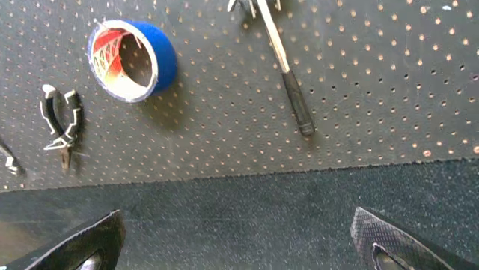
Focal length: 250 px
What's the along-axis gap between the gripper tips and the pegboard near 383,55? Roughly 20.8 centimeters.
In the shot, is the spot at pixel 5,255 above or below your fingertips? Below.
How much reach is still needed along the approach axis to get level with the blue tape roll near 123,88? Roughly 24.6 centimeters.
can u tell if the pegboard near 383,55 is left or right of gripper Right.
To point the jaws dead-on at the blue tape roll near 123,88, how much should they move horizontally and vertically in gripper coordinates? 15.9 centimeters to the left, then 2.5 centimeters down.
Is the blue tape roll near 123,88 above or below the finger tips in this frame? Above.
